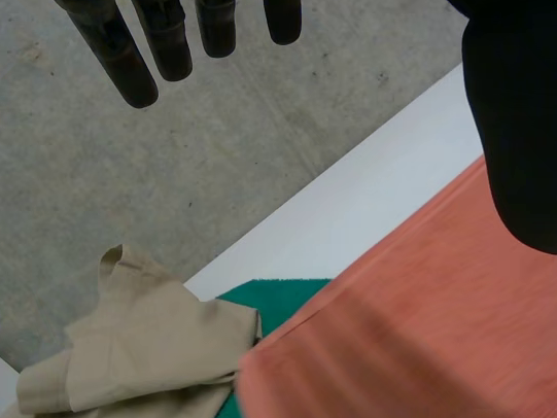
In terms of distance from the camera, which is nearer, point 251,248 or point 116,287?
point 116,287

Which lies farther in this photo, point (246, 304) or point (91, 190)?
point (91, 190)

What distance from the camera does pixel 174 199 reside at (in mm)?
665

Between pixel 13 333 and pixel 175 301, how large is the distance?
1.222ft

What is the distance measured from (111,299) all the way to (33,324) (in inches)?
10.80

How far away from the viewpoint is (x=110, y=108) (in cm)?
61.4

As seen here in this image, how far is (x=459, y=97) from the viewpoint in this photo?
0.64m

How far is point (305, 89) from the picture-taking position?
699 mm

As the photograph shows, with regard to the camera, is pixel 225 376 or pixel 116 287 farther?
pixel 116 287

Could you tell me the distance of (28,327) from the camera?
0.63 meters

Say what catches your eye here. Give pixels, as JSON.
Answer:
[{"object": "towel", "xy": [450, 329]}]

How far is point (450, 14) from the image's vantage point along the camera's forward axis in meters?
0.76

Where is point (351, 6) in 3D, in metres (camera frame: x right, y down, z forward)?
(0.129, -0.359, 0.698)

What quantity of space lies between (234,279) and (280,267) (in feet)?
0.29

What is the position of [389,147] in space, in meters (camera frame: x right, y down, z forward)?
(0.173, -0.096, 0.620)

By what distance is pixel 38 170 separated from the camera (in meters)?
0.60

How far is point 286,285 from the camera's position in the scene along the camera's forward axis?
1.376 ft

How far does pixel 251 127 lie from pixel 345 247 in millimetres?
320
